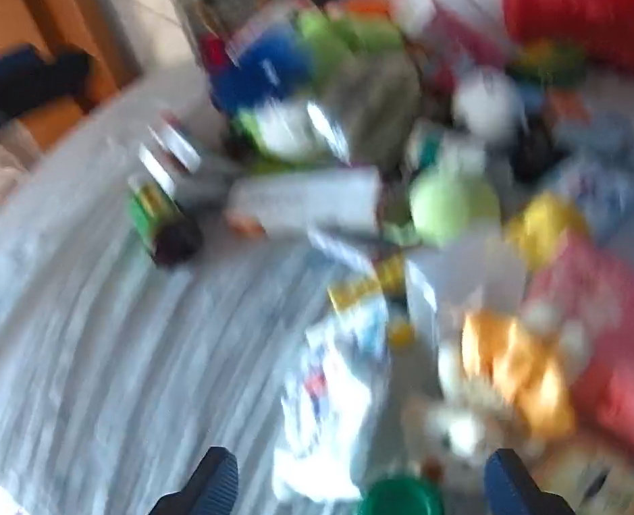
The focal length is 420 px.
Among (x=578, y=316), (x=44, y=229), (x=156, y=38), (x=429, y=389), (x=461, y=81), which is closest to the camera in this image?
(x=578, y=316)

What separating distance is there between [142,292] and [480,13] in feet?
2.30

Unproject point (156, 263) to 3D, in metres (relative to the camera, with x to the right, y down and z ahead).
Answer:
(-0.143, 0.001, 0.354)

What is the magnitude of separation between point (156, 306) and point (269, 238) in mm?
112

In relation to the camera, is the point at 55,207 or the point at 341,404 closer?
the point at 341,404

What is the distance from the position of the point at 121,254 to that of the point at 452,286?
343 millimetres

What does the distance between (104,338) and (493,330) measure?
311mm

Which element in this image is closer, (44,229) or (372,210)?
(372,210)

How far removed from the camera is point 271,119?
1.083 feet

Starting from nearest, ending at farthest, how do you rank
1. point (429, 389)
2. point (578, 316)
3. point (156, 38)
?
point (578, 316)
point (429, 389)
point (156, 38)

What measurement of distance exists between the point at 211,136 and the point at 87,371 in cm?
32.1

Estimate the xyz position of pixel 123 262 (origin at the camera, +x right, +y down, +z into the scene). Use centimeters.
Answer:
(-19.6, -0.2, 39.2)

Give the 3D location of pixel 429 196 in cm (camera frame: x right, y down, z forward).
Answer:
(7.9, -4.6, 29.3)

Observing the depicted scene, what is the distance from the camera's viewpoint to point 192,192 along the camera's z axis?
0.37 m

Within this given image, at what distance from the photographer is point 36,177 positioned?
0.69m

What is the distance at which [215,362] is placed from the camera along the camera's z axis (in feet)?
0.93

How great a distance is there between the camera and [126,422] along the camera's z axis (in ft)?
0.88

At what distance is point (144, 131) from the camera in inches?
24.61

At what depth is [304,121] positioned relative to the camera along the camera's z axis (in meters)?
0.32

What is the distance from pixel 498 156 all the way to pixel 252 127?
215mm

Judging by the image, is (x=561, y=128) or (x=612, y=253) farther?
(x=561, y=128)

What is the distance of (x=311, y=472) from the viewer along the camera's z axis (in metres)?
0.20

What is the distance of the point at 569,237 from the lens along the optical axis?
223 millimetres
